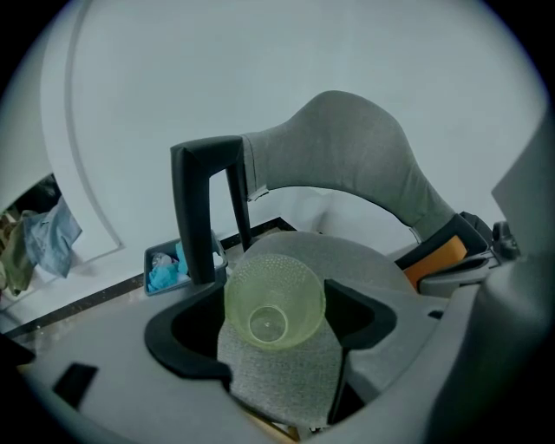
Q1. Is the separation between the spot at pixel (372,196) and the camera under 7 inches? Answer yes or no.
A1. No.

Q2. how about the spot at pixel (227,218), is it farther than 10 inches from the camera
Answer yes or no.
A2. Yes.

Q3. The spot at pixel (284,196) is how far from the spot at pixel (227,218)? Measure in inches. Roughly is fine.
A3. Around 16 inches.

